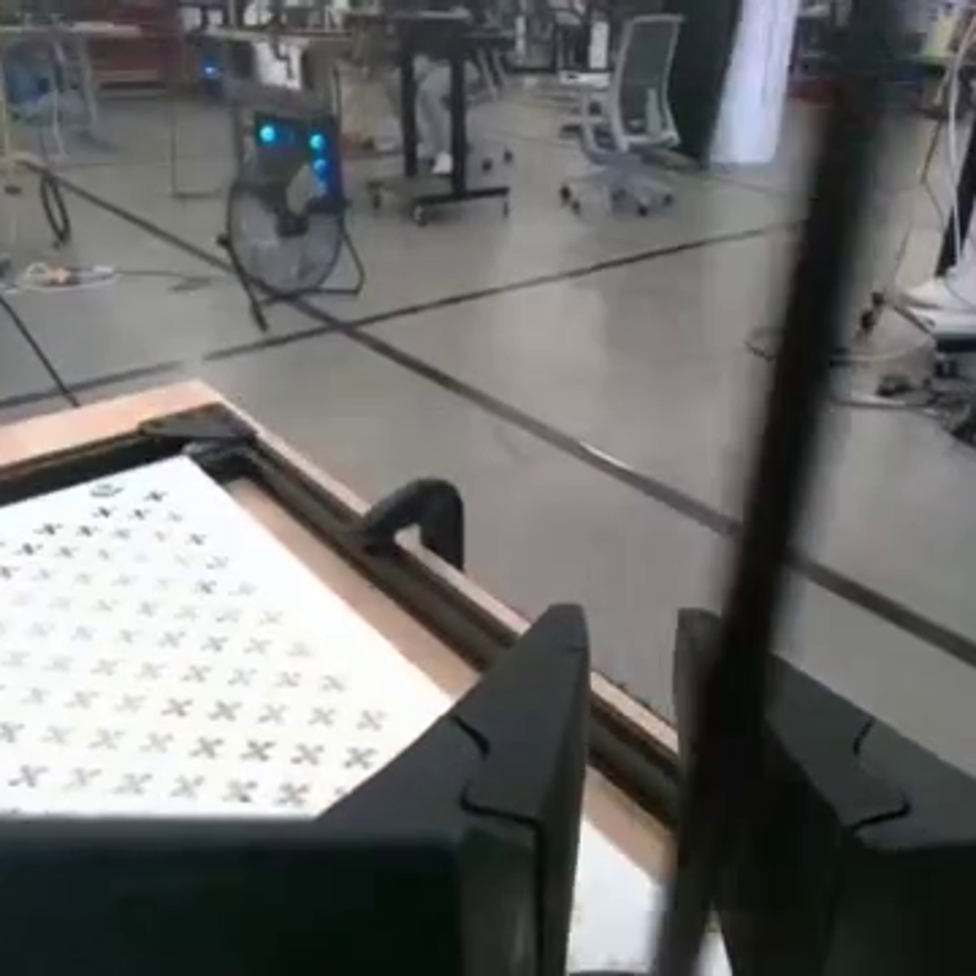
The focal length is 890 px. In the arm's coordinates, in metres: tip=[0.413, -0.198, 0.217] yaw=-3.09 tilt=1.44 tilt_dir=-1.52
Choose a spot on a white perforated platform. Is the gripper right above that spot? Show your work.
White perforated platform: at (74, 654)
Going straight down, the gripper lands: below the image
Offset right in the image ≈ -0.126 m
Offset up in the image ≈ 0.084 m
Image right, in the arm's axes = (cos(yaw), sin(yaw)) = (cos(-3.09), sin(-3.09)) = (-0.999, -0.052)
Image up, in the arm's axes = (-sin(yaw), cos(yaw)) = (0.052, -0.999)
Move = offset right × image right + offset up × image up = -0.126 × (-0.999, -0.052) + 0.084 × (0.052, -0.999) = (0.130, -0.077) m
Goal = tip + move = (0.413, -0.198) + (0.130, -0.077) = (0.543, -0.275) m
Length of the move = √(0.130² + (-0.077)²) = 0.151 m
Lined up (within 0.02 m)? 0.151 ≥ 0.02, so no
